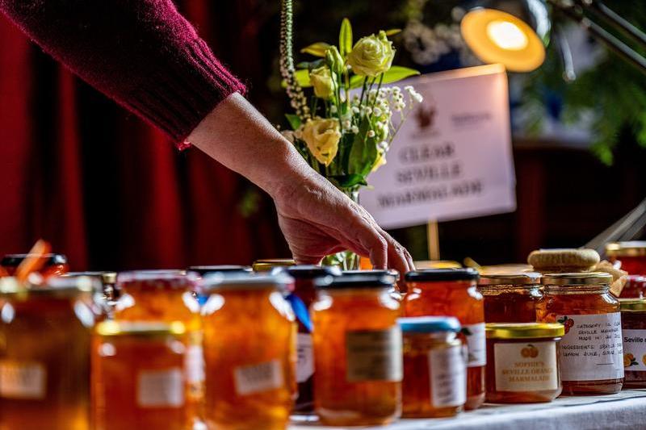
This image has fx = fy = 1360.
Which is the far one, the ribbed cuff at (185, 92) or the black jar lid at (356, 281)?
the ribbed cuff
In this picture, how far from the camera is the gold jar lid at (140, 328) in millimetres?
approximately 1004mm
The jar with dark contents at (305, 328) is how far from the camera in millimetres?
approximately 1153mm
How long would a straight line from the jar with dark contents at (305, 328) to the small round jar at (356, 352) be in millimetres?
approximately 96mm
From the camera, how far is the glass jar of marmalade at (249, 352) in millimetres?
approximately 1040mm
